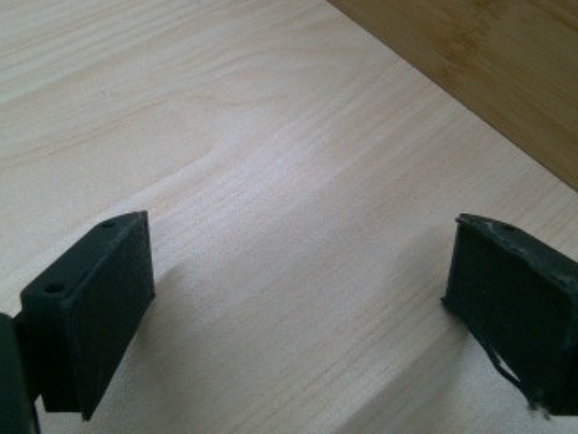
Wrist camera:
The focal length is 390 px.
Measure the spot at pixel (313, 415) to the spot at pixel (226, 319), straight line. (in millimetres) 30 millimeters
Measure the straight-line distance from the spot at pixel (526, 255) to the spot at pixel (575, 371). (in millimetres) 19 millimeters
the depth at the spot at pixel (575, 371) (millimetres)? 64 millimeters
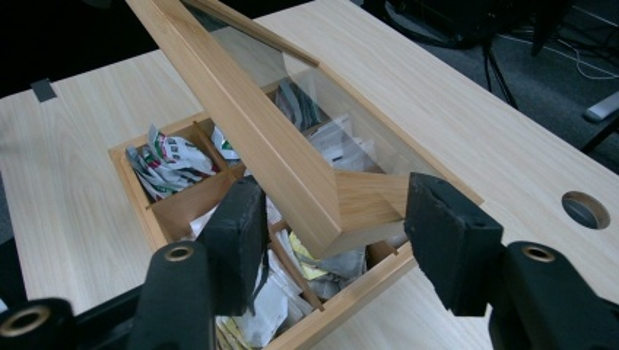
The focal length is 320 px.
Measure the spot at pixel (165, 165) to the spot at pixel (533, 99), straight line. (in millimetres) 1670 millimeters
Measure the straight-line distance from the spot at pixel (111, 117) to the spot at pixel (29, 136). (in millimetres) 93 millimeters
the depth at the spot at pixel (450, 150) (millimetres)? 401 millimeters
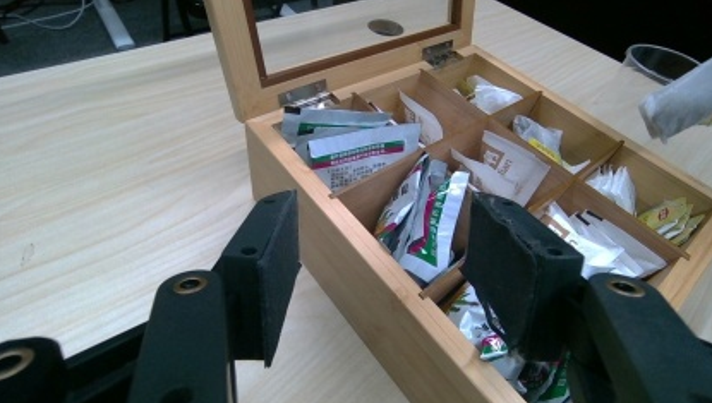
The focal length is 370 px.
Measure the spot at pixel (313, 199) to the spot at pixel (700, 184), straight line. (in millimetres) 257 millimeters
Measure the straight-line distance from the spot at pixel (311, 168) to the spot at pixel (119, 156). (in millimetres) 187 millimeters
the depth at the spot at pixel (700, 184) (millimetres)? 248 millimeters
